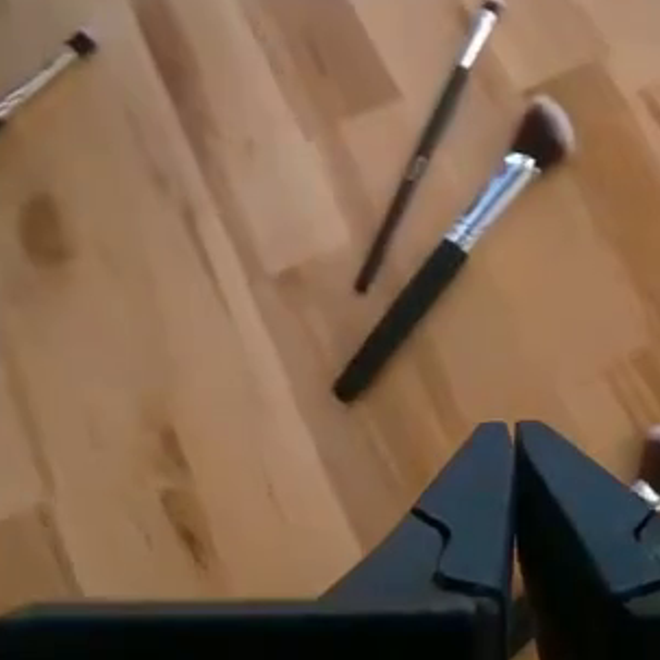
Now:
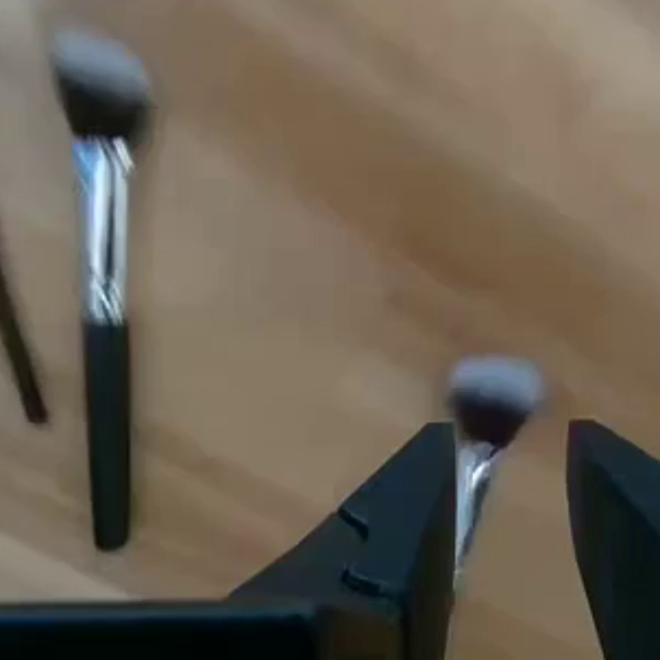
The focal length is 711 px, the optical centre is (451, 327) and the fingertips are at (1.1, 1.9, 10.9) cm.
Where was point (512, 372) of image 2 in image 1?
out of view
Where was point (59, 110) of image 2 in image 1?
[509, 133]
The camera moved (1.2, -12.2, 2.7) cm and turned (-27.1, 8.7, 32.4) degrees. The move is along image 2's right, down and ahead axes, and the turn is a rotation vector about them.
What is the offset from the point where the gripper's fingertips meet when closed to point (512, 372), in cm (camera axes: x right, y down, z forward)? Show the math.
Match in image 1: out of view, so can't triangulate
Depth by eye ~ 21.2 cm
Right of the camera = (x - centre x) * depth / focal length = (512 - 451) * 21.2 / 711 = 1.8 cm
Down from the camera = (y - centre y) * depth / focal length = (372 - 327) * 21.2 / 711 = 1.3 cm
From the fingertips = (right, down, depth) - fingertips = (1.8, 1.3, 21.2) - (1.1, 1.9, 10.9) = (0.7, -0.6, 10.3) cm
Would closing now pinch that exact spot? no
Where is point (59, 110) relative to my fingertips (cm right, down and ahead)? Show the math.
Match in image 1: (509, 133)
Lens distortion: small
Without the rotation = (509, 133) rotated by (27.1, -8.7, -32.4) degrees = (142, -272)
Shift in y = -272 - 110 = -382 px
Pixels from centre = -272 - 327 = -599 px
Depth = (focal length * move down - pixels from centre * move ahead) / shift = (711 * (-12.2) - (-599) * 2.7) / (-382) = (-8674.2 - (-1617.3)) / (-382) = -7056.9 / (-382) = 18.5 cm
Right of the camera = (x - centre x) * depth / focal length = (59 - 451) * 18.5 / 711 = -10.2 cm
Down from the camera = (y - centre y) * depth / focal length = (110 - 327) * 18.5 / 711 = -5.6 cm
From the fingertips = (right, down, depth) - fingertips = (-10.2, -5.6, 18.5) - (1.1, 1.9, 10.9) = (-11.3, -7.5, 7.6) cm
Would closing now pinch that exact spot? no
